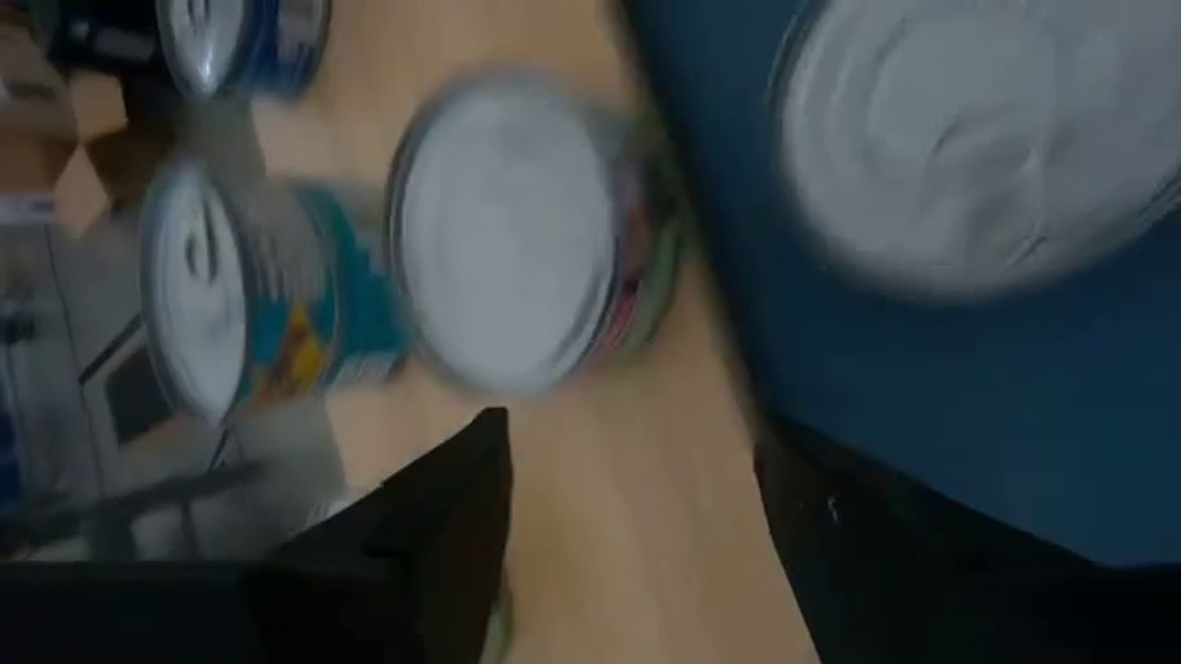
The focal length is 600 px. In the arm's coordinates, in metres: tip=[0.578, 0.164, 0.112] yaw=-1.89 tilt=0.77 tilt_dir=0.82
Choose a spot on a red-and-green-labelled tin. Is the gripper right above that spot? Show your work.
Red-and-green-labelled tin: at (515, 231)
Where the gripper would land: (828, 391)
Gap right in the image ~ -0.047 m
Gap up in the image ~ 0.043 m
Image right, in the arm's axes = (cos(yaw), sin(yaw)) = (cos(-1.89), sin(-1.89)) = (-0.314, -0.949)
Image up, in the arm's axes = (-sin(yaw), cos(yaw)) = (0.949, -0.314)
Move = gap right * image right + gap up * image up = -0.047 * (-0.314, -0.949) + 0.043 * (0.949, -0.314) = (0.056, 0.031) m
Target = tip + move = (0.578, 0.164) + (0.056, 0.031) = (0.634, 0.195) m
Length of the move = sqrt(0.056**2 + 0.031**2) = 0.064 m
Lined up (within 0.02 m)? 0.064 >= 0.02, so no
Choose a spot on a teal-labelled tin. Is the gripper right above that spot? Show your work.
Teal-labelled tin: at (238, 286)
Where the gripper would land: (828, 391)
Gap right in the image ~ -0.126 m
Gap up in the image ~ 0.031 m
Image right, in the arm's axes = (cos(yaw), sin(yaw)) = (cos(-1.89), sin(-1.89)) = (-0.314, -0.949)
Image up, in the arm's axes = (-sin(yaw), cos(yaw)) = (0.949, -0.314)
Move = gap right * image right + gap up * image up = -0.126 * (-0.314, -0.949) + 0.031 * (0.949, -0.314) = (0.069, 0.110) m
Target = tip + move = (0.578, 0.164) + (0.069, 0.110) = (0.647, 0.274) m
Length of the move = sqrt(0.069**2 + 0.110**2) = 0.130 m
Lined up (within 0.02 m)? 0.130 >= 0.02, so no
